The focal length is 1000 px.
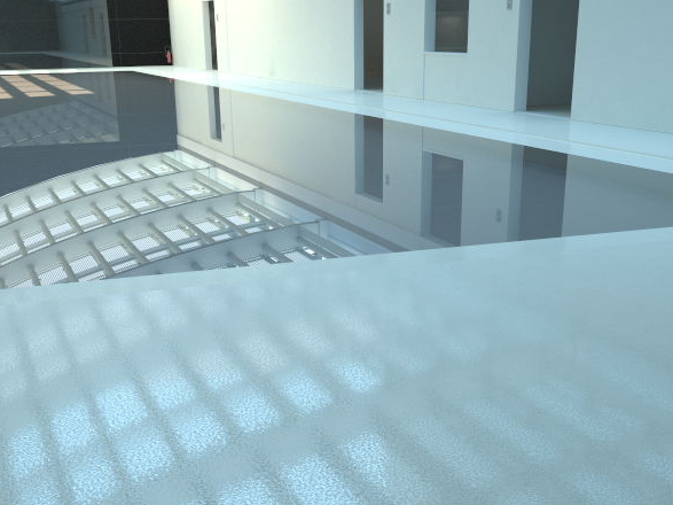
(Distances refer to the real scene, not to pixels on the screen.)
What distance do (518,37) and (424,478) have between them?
1521 centimetres

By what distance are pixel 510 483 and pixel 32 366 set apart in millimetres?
2331

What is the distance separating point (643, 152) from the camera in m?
12.0

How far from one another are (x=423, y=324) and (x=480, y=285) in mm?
891

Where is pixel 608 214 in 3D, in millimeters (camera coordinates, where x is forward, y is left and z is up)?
(8320, -2193, 294)

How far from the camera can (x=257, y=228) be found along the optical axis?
790 cm

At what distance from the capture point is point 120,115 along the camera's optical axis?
62.5 ft

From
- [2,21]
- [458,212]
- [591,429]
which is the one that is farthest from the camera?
[2,21]

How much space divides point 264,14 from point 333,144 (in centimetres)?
1818

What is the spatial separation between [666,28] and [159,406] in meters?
11.8

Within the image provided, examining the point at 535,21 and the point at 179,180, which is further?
the point at 535,21

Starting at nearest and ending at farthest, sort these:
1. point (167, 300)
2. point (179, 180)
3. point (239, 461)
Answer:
point (239, 461) → point (167, 300) → point (179, 180)

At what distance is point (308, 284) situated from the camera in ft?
19.4

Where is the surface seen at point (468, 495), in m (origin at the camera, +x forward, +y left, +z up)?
(3.10, -0.42, -0.76)

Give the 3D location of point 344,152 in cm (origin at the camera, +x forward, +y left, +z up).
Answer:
(1285, -10, 120)

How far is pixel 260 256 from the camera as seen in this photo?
691 centimetres

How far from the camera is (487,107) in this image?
18675 millimetres

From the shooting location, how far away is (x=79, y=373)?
14.3 feet

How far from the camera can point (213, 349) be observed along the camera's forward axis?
468cm

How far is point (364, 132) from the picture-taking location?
49.9 feet

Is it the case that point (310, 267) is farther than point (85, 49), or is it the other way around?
point (85, 49)

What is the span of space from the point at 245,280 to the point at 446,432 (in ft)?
8.91
